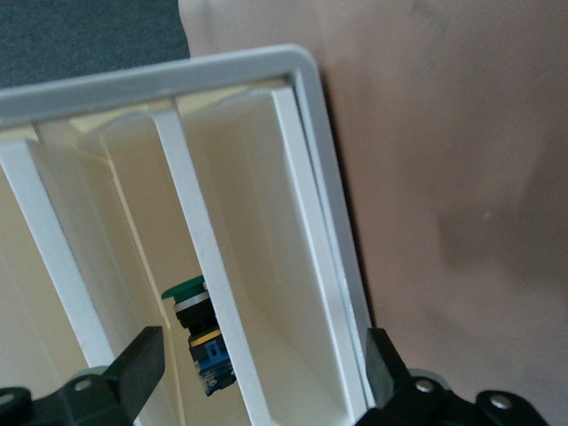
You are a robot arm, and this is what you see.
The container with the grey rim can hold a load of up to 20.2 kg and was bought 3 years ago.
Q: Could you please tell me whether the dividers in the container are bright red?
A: No, they are white.
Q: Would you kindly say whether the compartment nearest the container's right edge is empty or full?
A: It looks empty.
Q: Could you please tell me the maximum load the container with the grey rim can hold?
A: The container with the grey rim can hold up to 20.2 kg.
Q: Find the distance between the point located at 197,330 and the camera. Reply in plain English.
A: Depth: 24.2 cm.
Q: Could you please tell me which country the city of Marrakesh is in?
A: Morocco.
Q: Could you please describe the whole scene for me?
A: A pale container with a grey rim and white dividers sits on a brownish surface, with a dark grey-blue area in the upper left corner. A small object with green, black, yellow and blue parts rests in one of its compartments. Black gripper fingers reach in from the bottom left and bottom right.
